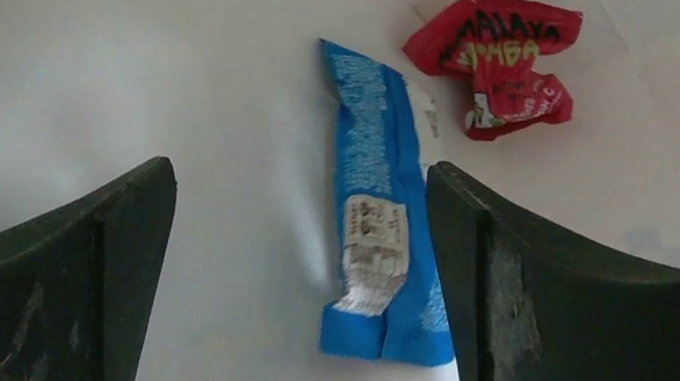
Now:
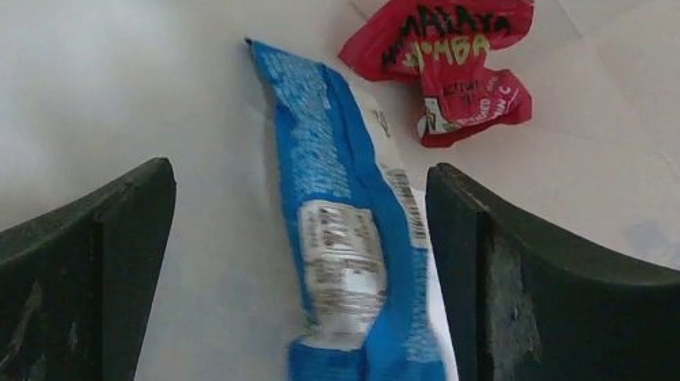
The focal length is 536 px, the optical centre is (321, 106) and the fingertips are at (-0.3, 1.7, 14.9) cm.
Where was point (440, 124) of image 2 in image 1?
[486, 118]
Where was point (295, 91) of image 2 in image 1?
[356, 94]
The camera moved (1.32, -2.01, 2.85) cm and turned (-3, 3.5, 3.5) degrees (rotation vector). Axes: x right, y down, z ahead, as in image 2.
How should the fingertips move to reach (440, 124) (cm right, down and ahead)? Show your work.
In image 1: (486, 118)
Lens distortion: small
Corrected for the turn = (486, 118) rotated by (3, -3.5, -3.5) degrees = (450, 81)
Disparity in y = 81 - 124 = -43 px
Pixels from centre = 81 - 106 = -25 px
Depth = (focal length · move down - pixels from centre · move ahead) / disparity = (536 · (-2.01) - (-25) · 2.85) / (-43) = (-1077.36 - (-71.25)) / (-43) = -1006.11 / (-43) = 23.4 cm
Right of the camera = (x - centre x) · depth / focal length = (440 - 321) · 23.4 / 536 = 5.2 cm
Down from the camera = (y - centre y) · depth / focal length = (124 - 106) · 23.4 / 536 = 0.8 cm
From the fingertips = (right, down, depth) - fingertips = (5.2, 0.8, 23.4) - (-0.3, 1.7, 14.9) = (5.5, -0.9, 8.5) cm
Would the fingertips close on that exact spot? no
